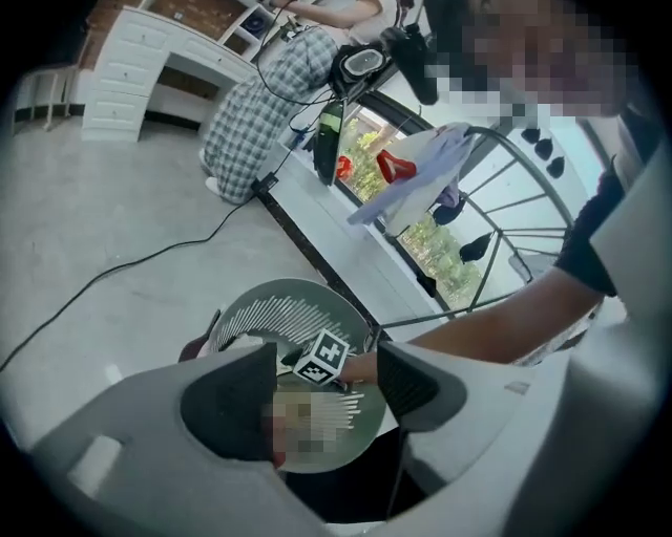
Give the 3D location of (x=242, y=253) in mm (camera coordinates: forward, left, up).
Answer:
(653, 401, 53)

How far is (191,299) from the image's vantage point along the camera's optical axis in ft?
1.29

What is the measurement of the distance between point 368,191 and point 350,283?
2.230ft

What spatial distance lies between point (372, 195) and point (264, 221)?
75.3 centimetres

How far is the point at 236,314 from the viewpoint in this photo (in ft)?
0.89

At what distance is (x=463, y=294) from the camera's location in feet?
3.04

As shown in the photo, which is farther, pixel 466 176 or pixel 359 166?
pixel 359 166

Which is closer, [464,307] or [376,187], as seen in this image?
[464,307]

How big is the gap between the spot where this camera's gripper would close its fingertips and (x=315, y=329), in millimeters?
355

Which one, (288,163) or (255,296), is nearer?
(255,296)

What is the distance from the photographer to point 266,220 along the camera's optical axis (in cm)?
93.4

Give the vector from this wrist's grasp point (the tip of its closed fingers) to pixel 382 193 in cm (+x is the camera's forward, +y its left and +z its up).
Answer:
(24.5, -11.5, 22.7)

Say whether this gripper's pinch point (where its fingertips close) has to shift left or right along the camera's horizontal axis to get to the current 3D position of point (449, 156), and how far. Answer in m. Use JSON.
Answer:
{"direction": "right", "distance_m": 0.258}

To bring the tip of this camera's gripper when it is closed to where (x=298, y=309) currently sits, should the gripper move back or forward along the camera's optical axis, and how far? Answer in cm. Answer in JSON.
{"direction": "forward", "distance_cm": 28.9}

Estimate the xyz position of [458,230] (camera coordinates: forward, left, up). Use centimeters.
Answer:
(85.8, -81.8, 22.7)

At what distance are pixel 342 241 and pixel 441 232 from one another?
0.67 m

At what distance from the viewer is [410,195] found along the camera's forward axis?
1.117ft

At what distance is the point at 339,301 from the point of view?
14.92 inches

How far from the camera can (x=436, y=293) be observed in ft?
3.12

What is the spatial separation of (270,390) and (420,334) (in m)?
0.94

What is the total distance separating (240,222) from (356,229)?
612mm

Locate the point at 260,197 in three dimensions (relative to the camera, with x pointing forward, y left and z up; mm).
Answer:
(1018, 501, 478)

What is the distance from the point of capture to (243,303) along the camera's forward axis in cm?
26.6

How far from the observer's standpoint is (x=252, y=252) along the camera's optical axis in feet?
2.30

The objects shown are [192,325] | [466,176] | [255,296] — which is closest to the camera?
[255,296]

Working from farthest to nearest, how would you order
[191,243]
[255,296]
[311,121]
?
[311,121] > [191,243] > [255,296]

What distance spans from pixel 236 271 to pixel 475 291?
4.687 ft
